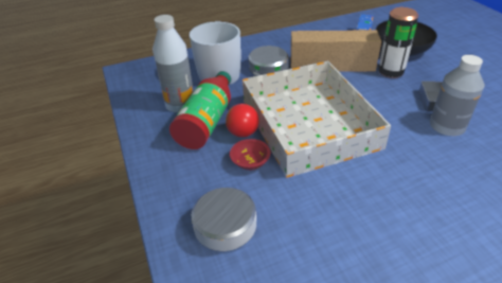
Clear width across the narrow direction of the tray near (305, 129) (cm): 17.3 cm
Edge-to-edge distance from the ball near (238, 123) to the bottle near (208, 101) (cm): 1.3 cm
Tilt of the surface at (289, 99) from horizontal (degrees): 0 degrees
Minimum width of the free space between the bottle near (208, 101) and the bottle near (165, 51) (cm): 1.1 cm
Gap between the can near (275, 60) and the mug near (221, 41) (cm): 1.8 cm
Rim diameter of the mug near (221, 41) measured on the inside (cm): 9.2 cm
